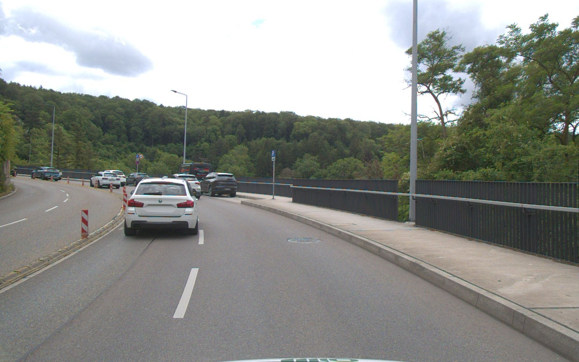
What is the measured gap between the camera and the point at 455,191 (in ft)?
40.5

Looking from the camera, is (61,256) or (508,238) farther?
(508,238)

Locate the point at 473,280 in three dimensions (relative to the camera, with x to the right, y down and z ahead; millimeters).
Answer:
(2462, 1334, 6680)

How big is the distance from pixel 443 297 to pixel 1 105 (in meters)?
31.7

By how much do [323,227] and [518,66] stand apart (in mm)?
13530

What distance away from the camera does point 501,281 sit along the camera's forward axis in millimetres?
6586

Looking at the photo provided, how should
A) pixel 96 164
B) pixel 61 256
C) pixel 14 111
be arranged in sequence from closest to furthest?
1. pixel 61 256
2. pixel 14 111
3. pixel 96 164

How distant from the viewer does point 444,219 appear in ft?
42.2

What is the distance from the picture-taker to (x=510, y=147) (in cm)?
1460

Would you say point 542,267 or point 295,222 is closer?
point 542,267

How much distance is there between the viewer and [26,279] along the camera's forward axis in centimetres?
733

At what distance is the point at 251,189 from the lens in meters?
42.4

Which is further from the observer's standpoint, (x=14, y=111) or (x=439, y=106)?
(x=14, y=111)

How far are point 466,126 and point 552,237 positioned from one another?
15060 millimetres

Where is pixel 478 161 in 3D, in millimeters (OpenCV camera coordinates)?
(8315, -712, 21956)

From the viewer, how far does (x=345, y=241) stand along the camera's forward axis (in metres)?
11.9

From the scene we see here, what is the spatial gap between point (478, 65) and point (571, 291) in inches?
862

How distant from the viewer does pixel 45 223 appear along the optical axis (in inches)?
618

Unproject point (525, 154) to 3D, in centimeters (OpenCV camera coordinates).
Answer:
(682, -66, 1435)

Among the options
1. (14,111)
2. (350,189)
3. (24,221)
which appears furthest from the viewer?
(14,111)

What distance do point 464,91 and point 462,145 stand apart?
22.4ft

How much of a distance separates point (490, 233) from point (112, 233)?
957cm

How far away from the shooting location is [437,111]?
2538 cm
